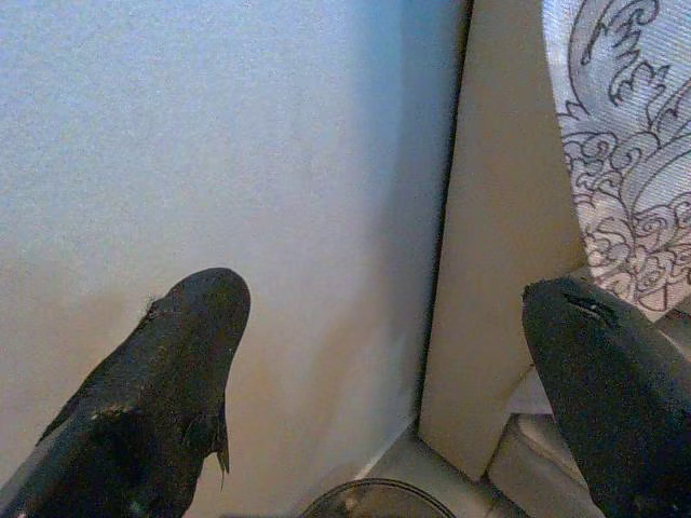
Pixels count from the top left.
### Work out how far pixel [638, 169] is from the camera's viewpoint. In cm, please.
about 24.6 cm

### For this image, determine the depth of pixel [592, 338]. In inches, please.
about 3.0 in

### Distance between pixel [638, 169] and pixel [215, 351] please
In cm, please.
about 25.6 cm

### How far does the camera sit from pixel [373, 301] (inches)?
about 16.5 in

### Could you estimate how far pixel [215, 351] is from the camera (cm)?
about 8.2 cm

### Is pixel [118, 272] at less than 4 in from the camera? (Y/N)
N

